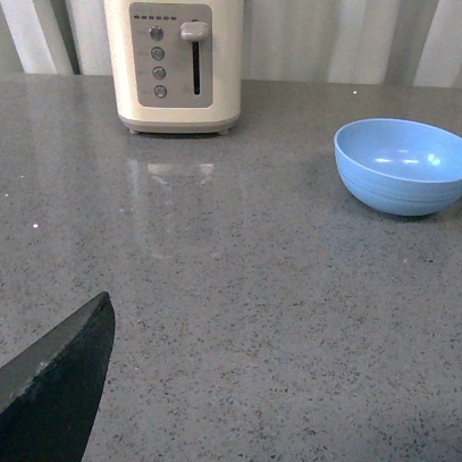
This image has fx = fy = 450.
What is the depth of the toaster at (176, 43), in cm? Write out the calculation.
Actual size ≈ 14.4 cm
Edges: (109, 44), (240, 43)
Size in the image = √((240 − 109)² + (44 − 43)²) = 131 px
Depth = focal length × actual size ÷ size in the image = 450 × 14.4 ÷ 131 = 49.5 cm
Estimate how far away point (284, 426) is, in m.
0.244
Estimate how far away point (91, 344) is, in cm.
8.6
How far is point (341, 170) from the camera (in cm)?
41.7
